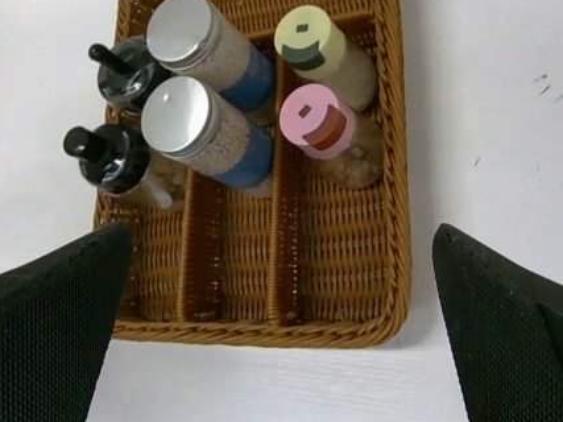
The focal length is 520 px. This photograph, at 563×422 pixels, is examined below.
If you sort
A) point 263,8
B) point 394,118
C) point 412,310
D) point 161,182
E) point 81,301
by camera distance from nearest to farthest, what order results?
1. point 81,301
2. point 394,118
3. point 412,310
4. point 161,182
5. point 263,8

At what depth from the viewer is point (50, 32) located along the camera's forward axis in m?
0.67

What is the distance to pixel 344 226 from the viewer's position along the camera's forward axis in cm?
44.9

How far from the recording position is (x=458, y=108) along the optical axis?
0.43 meters

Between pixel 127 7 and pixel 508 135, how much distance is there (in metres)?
0.40

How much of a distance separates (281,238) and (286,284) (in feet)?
0.13

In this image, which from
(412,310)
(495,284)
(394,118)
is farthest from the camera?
(412,310)

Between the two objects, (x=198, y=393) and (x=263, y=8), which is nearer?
(x=198, y=393)

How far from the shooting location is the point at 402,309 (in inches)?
14.42

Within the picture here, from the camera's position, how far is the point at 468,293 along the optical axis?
0.383 ft

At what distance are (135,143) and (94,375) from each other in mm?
322

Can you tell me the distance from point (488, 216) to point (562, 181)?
6.2 centimetres

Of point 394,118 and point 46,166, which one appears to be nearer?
point 394,118

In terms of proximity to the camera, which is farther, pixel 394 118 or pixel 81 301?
pixel 394 118

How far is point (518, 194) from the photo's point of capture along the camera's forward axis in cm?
40.4

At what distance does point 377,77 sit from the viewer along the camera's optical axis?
0.45m

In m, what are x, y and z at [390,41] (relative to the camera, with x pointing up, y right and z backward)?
(0.136, 0.088, -0.403)

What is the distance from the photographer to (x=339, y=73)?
40.0 cm

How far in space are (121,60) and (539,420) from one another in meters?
0.42

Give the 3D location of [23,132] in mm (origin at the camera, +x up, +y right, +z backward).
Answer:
(99, -325, -653)

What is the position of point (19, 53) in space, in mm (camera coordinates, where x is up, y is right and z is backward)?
(212, -352, -688)

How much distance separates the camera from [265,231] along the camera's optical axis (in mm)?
483

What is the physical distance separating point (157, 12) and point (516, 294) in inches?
14.24
